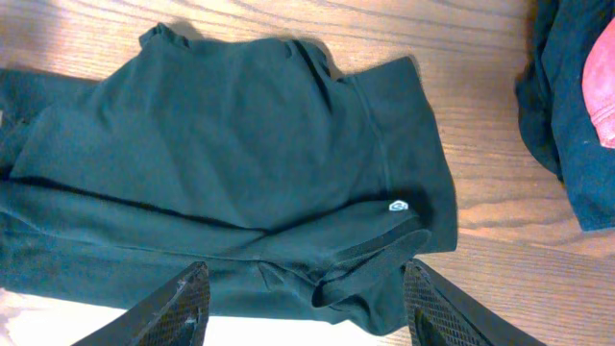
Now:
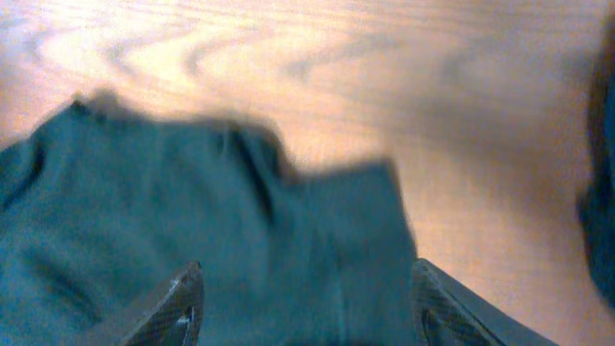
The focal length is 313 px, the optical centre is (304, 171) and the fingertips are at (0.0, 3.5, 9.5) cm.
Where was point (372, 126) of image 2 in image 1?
[391, 34]
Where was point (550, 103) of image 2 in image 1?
[503, 9]
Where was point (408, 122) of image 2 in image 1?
[415, 29]
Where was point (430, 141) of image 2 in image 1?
[433, 43]
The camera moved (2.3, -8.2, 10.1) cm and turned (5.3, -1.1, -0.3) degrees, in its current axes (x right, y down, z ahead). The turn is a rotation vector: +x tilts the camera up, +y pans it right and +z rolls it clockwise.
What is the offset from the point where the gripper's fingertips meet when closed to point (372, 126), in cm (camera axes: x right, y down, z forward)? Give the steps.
Same point in image 1: (391, 34)
Lens distortion: small
Without the rotation = (391, 34) rotated by (-5.3, 1.1, 0.3) degrees = (395, 67)
Parallax in y = 67 - 126 = -59 px
Pixels from centre = 67 - 171 = -104 px
Depth = (focal length · move down - pixels from centre · move ahead) / parallax = (313 · (-8.2) - (-104) · 10.1) / (-59) = (-2566.6 - (-1050.4)) / (-59) = -1516.2 / (-59) = 25.7 cm
Right of the camera = (x - centre x) · depth / focal length = (372 - 304) · 25.7 / 313 = 5.6 cm
Down from the camera = (y - centre y) · depth / focal length = (126 - 171) · 25.7 / 313 = -3.7 cm
From the fingertips = (right, down, depth) - fingertips = (5.6, -3.7, 25.7) - (0.0, 3.5, 9.5) = (5.6, -7.2, 16.2) cm
If I closed now, would that point be between the fingertips? no
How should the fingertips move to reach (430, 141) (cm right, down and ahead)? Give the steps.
Same point in image 1: (433, 43)
Lens distortion: small
Without the rotation = (433, 43) rotated by (-5.3, 1.1, 0.3) degrees = (436, 75)
Parallax in y = 75 - 141 = -66 px
Pixels from centre = 75 - 171 = -96 px
Depth = (focal length · move down - pixels from centre · move ahead) / parallax = (313 · (-8.2) - (-96) · 10.1) / (-66) = (-2566.6 - (-969.6)) / (-66) = -1597 / (-66) = 24.2 cm
Right of the camera = (x - centre x) · depth / focal length = (430 - 304) · 24.2 / 313 = 9.7 cm
Down from the camera = (y - centre y) · depth / focal length = (141 - 171) · 24.2 / 313 = -2.3 cm
From the fingertips = (right, down, depth) - fingertips = (9.7, -2.3, 24.2) - (0.0, 3.5, 9.5) = (9.7, -5.8, 14.7) cm
If I closed now, would that point be between the fingertips? no
